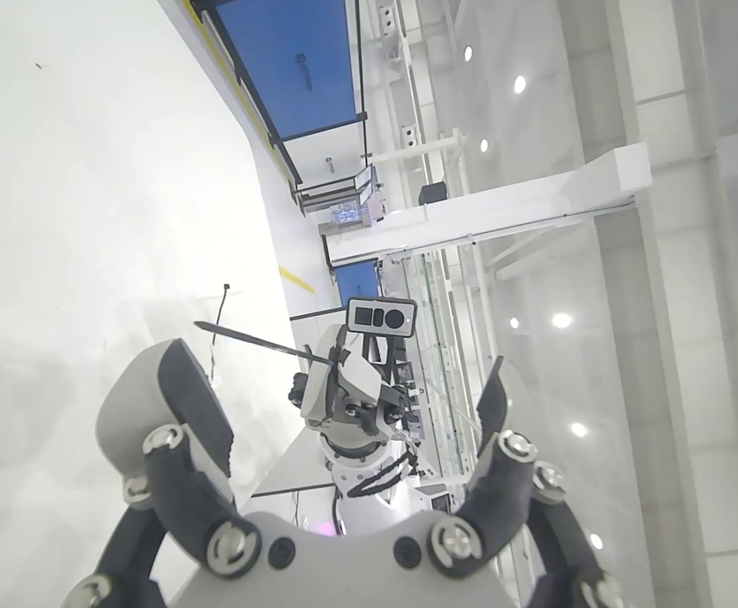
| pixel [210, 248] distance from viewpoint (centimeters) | 34.6 |
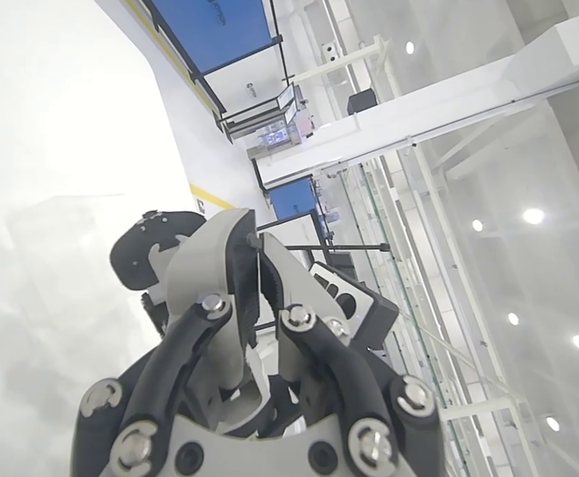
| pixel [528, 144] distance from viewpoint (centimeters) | 350.5 |
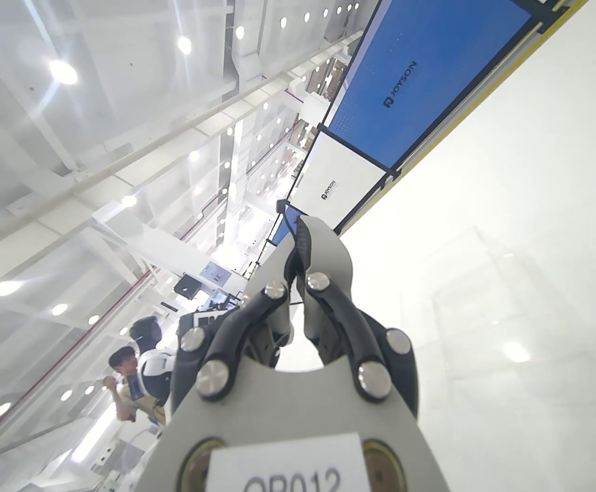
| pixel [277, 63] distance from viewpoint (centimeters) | 695.4 |
